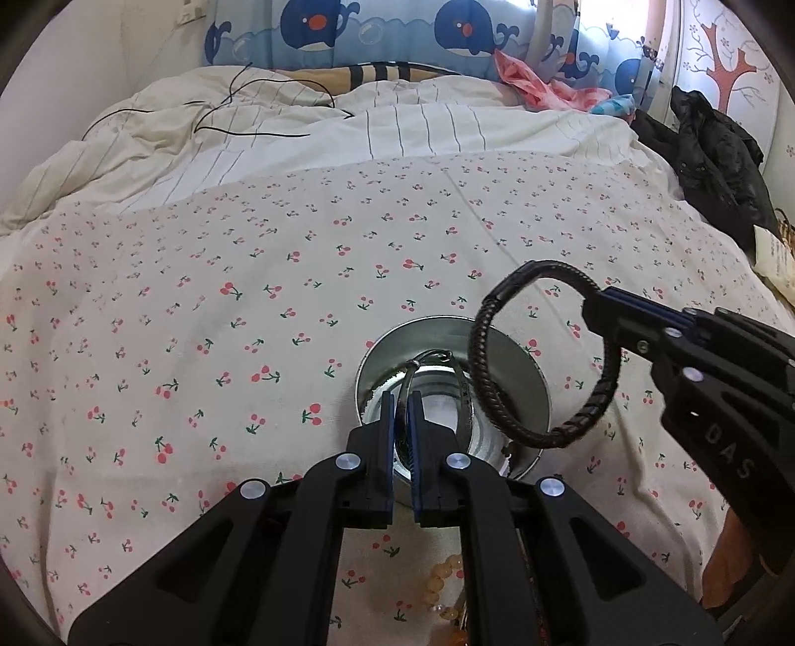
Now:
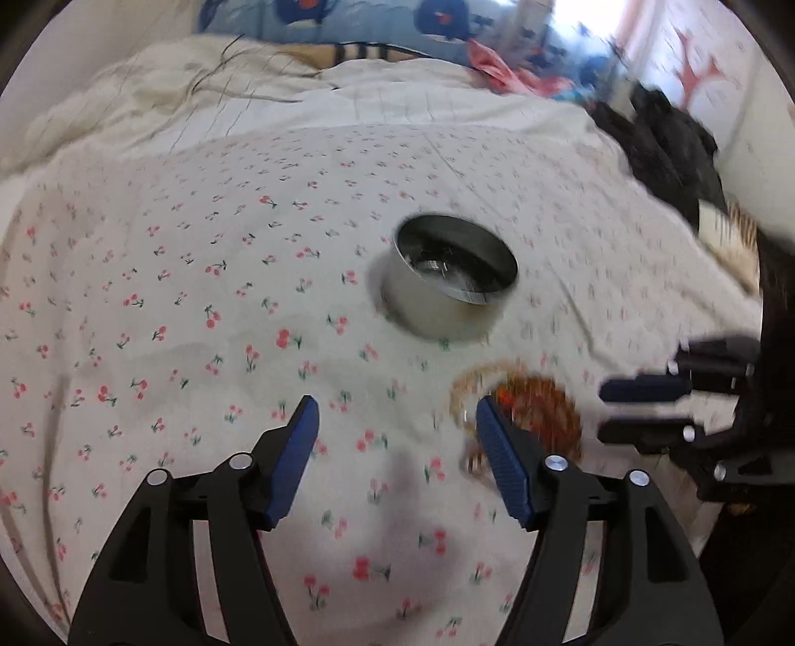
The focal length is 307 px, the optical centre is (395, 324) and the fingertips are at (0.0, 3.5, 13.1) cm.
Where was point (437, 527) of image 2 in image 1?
out of view
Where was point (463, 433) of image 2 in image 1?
[435, 620]
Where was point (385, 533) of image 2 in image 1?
out of view
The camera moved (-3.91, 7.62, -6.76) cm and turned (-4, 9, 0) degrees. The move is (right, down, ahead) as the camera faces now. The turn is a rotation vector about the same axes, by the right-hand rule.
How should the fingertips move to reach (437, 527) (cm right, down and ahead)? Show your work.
Same point in image 1: out of view, so can't triangulate
Depth by eye ~ 13.2 cm
Right of the camera ~ 2.2 cm
Down from the camera ~ 10.5 cm
Offset = (right, down, depth) - fingertips = (2.2, 10.5, 13.2) - (0.0, 3.5, 13.1) = (2.2, 7.0, 0.1) cm
Between the fingers? no
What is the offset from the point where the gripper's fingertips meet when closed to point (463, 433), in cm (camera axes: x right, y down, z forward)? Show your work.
Same point in image 1: (435, 620)
Lens distortion: too large to triangulate
Depth by eye ~ 17.9 cm
Right of the camera ~ 4.2 cm
Down from the camera ~ 6.7 cm
Offset = (right, down, depth) - fingertips = (4.2, 6.7, 17.9) - (0.0, 3.5, 13.1) = (4.2, 3.2, 4.8) cm
Between the fingers? no
